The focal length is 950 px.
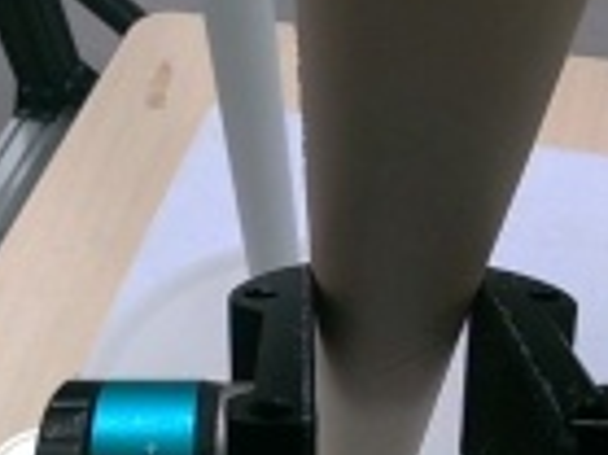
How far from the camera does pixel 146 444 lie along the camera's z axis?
0.077 metres

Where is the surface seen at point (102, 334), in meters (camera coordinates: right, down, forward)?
(-0.096, 0.052, 0.452)

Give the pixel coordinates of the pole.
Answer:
[238, 19]

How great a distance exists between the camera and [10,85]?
5.211ft

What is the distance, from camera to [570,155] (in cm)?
52.1

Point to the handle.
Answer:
(426,63)

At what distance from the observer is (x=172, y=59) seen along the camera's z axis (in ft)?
2.064

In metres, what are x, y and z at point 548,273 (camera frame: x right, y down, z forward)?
(0.121, 0.023, 0.468)

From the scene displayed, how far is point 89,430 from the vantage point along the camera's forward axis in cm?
7.8

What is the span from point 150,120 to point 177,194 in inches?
3.44

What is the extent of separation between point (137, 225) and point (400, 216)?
0.458 meters

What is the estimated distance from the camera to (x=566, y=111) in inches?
22.31

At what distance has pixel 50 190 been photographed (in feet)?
1.825

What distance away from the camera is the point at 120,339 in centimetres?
44.8
